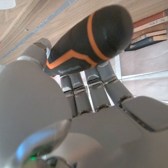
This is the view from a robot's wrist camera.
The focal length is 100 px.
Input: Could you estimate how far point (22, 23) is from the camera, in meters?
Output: 0.298 m
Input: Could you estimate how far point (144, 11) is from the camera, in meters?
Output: 0.376 m
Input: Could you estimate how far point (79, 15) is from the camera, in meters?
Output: 0.325 m
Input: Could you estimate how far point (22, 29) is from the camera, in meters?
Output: 0.330 m
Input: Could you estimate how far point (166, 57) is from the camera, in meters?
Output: 0.390 m
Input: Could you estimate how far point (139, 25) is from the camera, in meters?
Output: 0.425 m
